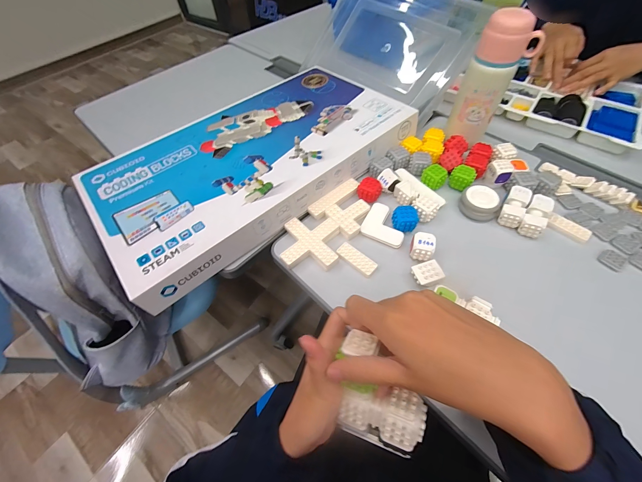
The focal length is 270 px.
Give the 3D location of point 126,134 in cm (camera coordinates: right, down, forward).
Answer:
(-53.2, -29.2, 75.2)

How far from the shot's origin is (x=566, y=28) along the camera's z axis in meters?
0.609

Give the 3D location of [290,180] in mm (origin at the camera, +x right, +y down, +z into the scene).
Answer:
(-49, -95, 434)

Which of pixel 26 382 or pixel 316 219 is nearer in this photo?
pixel 316 219

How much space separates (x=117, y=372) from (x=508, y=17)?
0.880 meters

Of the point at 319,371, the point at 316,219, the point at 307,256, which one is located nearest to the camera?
the point at 319,371

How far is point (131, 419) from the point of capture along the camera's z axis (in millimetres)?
821

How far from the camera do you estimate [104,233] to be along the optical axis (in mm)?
394

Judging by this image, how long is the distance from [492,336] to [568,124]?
59.2 cm

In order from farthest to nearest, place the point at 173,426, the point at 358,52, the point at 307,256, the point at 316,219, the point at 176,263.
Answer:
the point at 173,426, the point at 358,52, the point at 316,219, the point at 307,256, the point at 176,263

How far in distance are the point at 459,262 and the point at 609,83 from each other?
562 mm

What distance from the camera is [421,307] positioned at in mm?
189

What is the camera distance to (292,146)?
487 millimetres

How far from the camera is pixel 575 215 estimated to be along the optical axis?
44.3 centimetres

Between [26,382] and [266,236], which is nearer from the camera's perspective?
[266,236]

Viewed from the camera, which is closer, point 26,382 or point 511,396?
point 511,396

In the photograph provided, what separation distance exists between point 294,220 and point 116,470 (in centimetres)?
92.5

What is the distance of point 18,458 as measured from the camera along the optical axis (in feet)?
2.546

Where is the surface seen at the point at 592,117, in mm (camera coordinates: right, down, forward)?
(562, -256, 567)

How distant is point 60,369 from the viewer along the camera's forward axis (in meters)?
0.547

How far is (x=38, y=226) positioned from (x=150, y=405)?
2.271 feet

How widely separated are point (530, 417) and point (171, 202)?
47.1 cm

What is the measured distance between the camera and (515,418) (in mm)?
148
